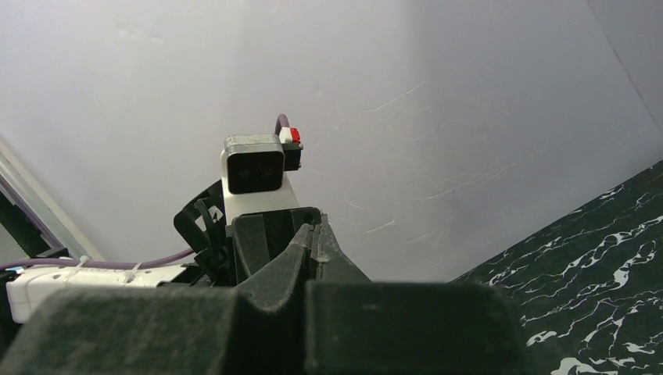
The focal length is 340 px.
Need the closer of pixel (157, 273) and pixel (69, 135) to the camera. pixel (157, 273)
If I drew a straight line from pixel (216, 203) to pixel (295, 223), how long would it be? 3.9 in
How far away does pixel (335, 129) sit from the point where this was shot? 24.1 in
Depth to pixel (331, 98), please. 23.7 in
